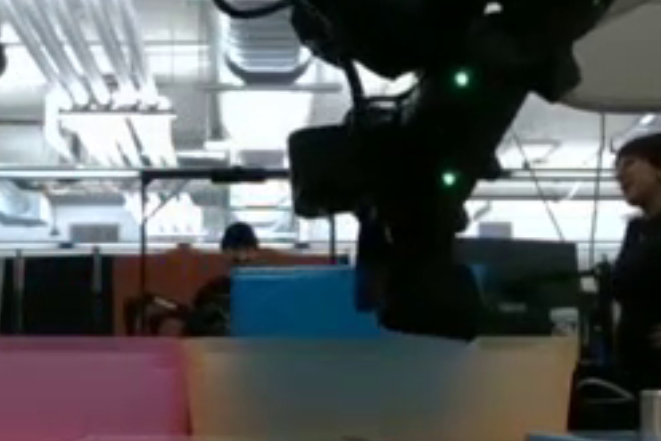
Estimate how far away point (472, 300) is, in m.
0.48
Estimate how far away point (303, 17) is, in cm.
49.1
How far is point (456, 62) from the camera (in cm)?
44.7
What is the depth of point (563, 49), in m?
0.43
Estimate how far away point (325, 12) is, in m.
0.48
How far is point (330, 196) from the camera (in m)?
0.47
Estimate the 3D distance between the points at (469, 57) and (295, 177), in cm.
11.2
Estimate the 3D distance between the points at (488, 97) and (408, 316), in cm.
12.2
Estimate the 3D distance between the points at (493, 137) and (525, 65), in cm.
4.8
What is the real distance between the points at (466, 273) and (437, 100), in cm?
9.8
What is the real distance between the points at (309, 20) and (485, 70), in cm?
10.8
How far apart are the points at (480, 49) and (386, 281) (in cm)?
13.0
